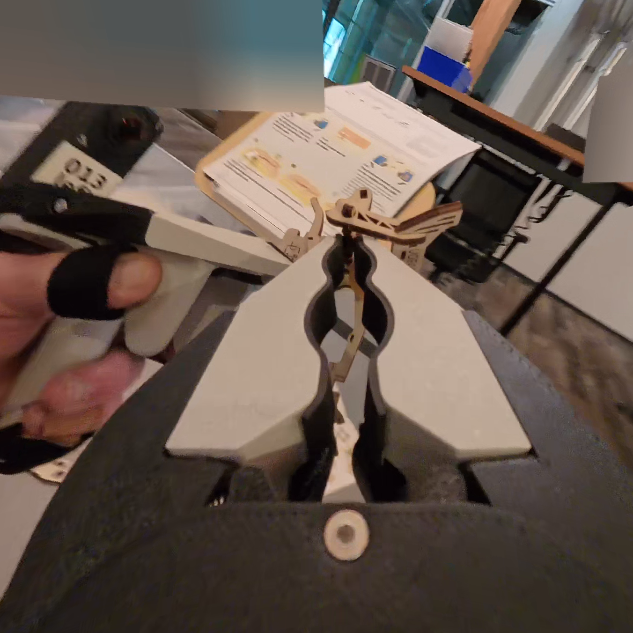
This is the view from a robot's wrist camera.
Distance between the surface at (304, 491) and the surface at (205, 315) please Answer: 12.5 in
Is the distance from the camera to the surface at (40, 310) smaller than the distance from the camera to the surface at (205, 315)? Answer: yes
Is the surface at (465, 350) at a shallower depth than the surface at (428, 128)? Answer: yes
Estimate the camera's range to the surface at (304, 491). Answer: 17.6 in
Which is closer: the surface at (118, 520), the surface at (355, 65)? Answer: the surface at (118, 520)
